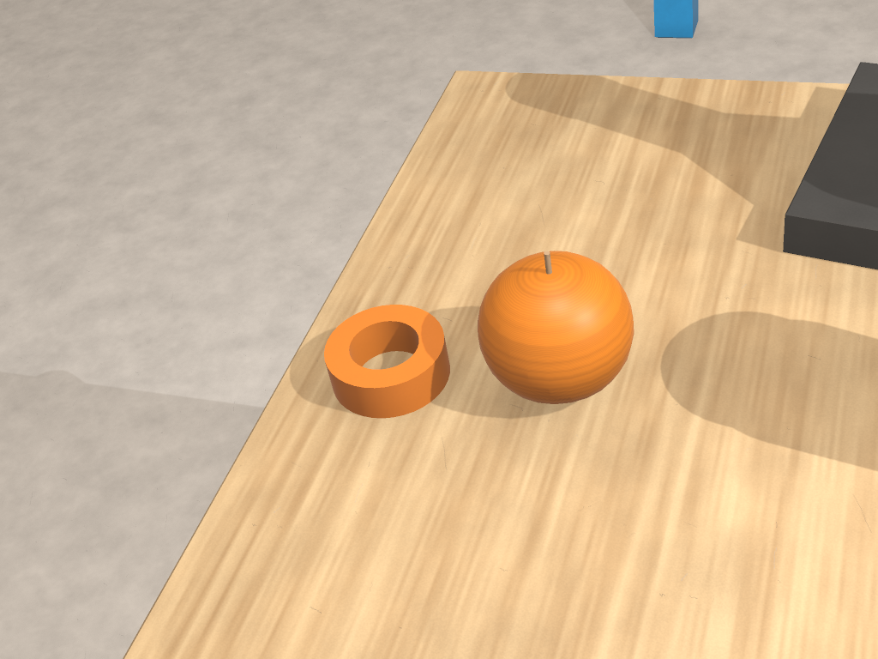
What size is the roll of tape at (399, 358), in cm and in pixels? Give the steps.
Physical size ≈ 5.3 cm
Edges: (328, 373), (446, 349)
Size in pixels = √((446 - 328)² + (373 - 349)²) = 120 px
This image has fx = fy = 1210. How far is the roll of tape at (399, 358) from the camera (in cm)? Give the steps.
Depth = focal length · physical size / size in pixels = 1210 · 5.3 / 120 = 53.4 cm
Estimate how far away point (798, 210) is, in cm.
56.4
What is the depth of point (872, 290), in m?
0.55
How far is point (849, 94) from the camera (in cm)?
62.9
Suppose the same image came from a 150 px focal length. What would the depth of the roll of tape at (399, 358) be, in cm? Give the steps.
Depth = focal length · physical size / size in pixels = 150 · 5.3 / 120 = 6.6 cm
